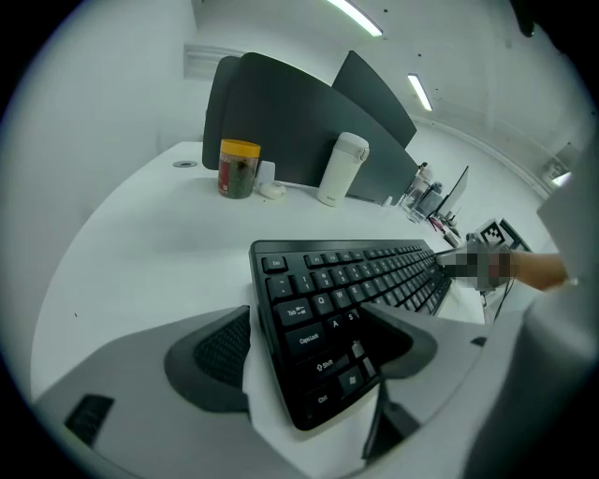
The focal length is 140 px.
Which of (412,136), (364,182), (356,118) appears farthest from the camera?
(412,136)

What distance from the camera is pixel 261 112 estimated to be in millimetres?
203

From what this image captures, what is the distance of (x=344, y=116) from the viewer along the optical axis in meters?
0.27

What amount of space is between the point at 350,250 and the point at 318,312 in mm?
71

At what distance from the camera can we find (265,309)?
0.314 feet

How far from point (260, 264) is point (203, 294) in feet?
0.20

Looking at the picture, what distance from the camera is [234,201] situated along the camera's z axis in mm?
225

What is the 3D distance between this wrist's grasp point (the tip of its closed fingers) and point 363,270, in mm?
62

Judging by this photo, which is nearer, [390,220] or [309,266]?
[309,266]

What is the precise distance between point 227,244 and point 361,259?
0.496ft

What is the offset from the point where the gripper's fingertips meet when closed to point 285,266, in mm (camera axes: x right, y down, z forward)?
(-22, -31, 5)

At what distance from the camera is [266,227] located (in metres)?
0.20

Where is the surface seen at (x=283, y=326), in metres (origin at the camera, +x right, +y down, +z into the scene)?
(-0.014, 0.062, 0.092)

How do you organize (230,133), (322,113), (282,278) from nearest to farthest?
(282,278) → (230,133) → (322,113)

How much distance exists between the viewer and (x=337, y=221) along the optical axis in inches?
11.88

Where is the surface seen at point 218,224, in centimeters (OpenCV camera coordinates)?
(-11.2, -2.0, 17.3)

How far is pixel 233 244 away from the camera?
0.520 feet

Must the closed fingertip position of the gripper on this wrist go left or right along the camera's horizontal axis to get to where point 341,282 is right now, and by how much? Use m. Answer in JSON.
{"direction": "right", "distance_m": 0.026}

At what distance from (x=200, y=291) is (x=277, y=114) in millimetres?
309

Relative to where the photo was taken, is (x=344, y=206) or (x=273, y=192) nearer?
(x=273, y=192)

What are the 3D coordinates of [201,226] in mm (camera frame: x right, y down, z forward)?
(-130, -16, 159)

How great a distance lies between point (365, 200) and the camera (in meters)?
0.56

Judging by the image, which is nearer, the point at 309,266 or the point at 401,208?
the point at 309,266

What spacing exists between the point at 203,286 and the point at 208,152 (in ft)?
0.89

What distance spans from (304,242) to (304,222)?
0.12 meters

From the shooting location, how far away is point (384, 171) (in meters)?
0.46
